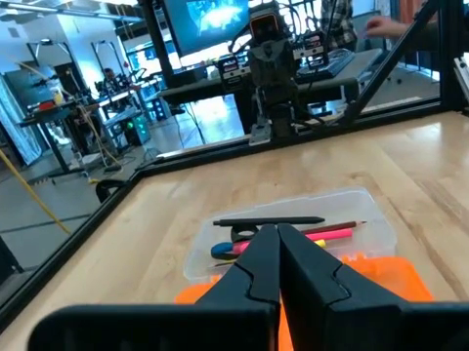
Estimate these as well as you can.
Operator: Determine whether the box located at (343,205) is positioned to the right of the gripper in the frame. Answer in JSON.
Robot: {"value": true}
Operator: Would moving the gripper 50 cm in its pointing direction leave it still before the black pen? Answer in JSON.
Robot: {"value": false}
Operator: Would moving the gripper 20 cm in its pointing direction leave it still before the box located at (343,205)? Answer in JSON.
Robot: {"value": true}
